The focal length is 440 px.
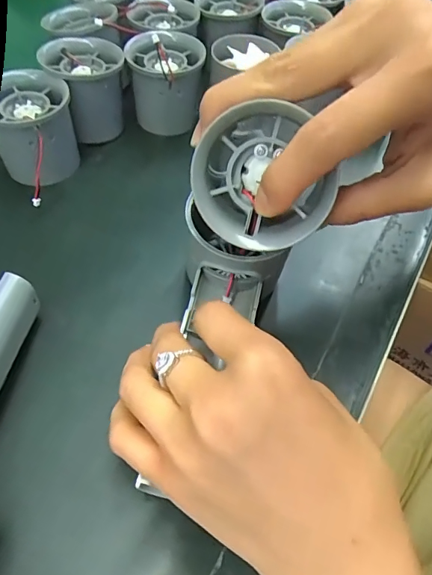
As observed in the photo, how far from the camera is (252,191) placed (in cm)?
18.2

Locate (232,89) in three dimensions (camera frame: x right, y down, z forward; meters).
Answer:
(0.006, -0.072, 0.162)

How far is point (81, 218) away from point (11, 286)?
81mm

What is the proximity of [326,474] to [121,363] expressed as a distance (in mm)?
125

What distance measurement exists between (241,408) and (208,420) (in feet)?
0.036

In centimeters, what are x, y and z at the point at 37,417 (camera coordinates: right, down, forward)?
(-8.5, 6.2, 21.1)

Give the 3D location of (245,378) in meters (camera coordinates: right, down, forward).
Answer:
(0.009, 0.029, 0.140)

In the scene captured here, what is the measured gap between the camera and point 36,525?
0.612ft

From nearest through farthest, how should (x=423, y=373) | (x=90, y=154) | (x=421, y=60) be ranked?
(x=421, y=60) < (x=90, y=154) < (x=423, y=373)

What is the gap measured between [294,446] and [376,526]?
36 mm

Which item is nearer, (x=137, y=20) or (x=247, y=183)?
(x=247, y=183)

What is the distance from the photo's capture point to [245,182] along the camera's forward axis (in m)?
0.182

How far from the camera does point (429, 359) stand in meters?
0.763

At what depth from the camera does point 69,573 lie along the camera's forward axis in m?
0.178

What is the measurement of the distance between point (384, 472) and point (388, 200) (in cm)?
10.2

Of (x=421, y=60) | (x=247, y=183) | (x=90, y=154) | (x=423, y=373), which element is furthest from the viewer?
(x=423, y=373)

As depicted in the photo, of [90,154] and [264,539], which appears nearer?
[264,539]

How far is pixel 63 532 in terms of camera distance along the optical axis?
186mm

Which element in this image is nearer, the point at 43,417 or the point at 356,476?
the point at 356,476

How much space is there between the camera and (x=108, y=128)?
318 mm

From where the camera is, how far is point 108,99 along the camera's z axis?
30.1 cm

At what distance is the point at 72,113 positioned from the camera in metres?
0.296

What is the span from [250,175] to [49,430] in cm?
14.9
